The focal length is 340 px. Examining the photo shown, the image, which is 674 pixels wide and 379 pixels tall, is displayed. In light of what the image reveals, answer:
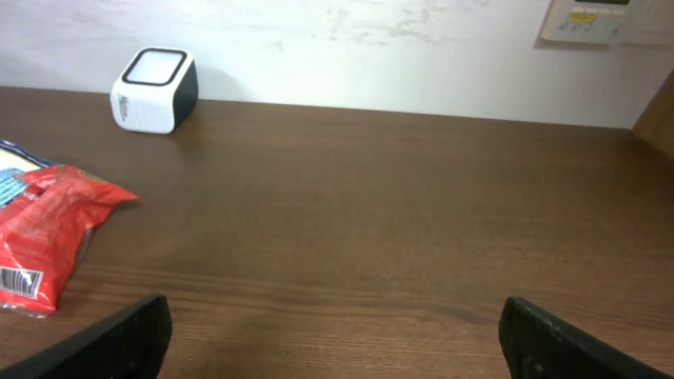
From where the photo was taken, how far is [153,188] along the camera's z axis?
39.0cm

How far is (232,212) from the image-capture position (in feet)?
1.206

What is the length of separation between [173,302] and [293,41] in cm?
43.7

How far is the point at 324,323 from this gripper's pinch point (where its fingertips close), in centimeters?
18.8

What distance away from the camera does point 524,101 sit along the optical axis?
0.604 meters

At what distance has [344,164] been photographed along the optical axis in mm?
462

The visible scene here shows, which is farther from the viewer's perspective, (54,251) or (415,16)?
(415,16)

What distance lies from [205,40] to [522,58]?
0.521 m

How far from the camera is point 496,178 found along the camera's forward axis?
463 millimetres

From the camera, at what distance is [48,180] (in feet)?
1.016

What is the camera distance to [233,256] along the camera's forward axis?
0.318 metres

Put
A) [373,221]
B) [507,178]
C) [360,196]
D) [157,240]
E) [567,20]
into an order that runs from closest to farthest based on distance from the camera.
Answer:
[157,240] → [373,221] → [360,196] → [507,178] → [567,20]

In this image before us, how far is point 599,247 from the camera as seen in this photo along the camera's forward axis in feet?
1.192

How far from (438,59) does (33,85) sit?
70.8cm

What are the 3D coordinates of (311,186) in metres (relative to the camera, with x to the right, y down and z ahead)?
(-0.028, -0.002, 0.416)

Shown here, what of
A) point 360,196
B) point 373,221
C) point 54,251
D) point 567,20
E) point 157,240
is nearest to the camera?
point 54,251

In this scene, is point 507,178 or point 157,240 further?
point 507,178

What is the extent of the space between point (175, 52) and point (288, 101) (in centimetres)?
19.3

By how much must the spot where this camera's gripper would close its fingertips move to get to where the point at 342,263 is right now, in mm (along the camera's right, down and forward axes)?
(8, 36, 225)

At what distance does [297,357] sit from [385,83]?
0.474 metres

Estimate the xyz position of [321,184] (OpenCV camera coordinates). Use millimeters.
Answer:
(-15, -4, 420)

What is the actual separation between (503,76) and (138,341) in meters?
0.642

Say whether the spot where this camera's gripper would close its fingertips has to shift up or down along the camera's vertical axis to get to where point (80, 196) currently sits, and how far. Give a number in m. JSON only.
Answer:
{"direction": "up", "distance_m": 0.028}

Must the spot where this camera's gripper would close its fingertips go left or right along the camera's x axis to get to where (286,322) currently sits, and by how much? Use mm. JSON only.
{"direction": "left", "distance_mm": 36}

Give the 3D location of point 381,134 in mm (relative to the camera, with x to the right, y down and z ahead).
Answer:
(76, -86, 545)

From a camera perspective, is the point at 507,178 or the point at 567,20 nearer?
the point at 507,178

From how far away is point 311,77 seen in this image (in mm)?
586
